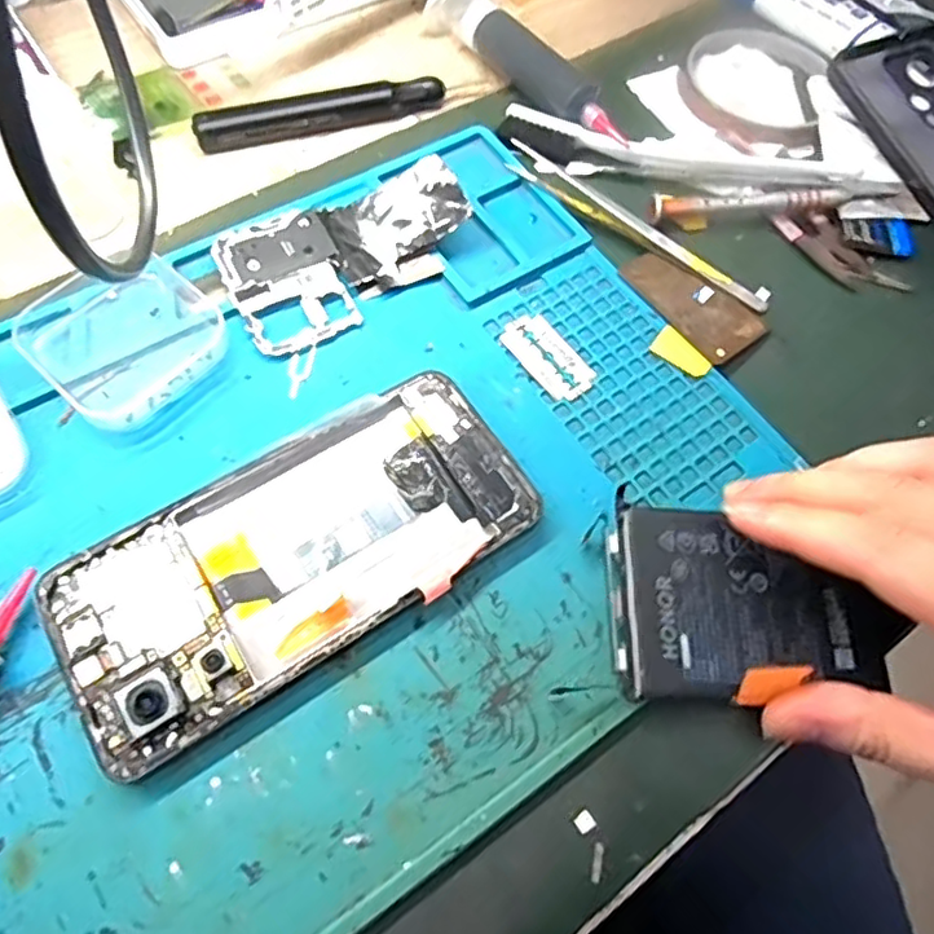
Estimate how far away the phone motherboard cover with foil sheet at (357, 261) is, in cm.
31.0
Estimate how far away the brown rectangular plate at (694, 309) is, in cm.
31.7
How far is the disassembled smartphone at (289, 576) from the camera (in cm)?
24.9
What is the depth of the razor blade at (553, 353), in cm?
29.9
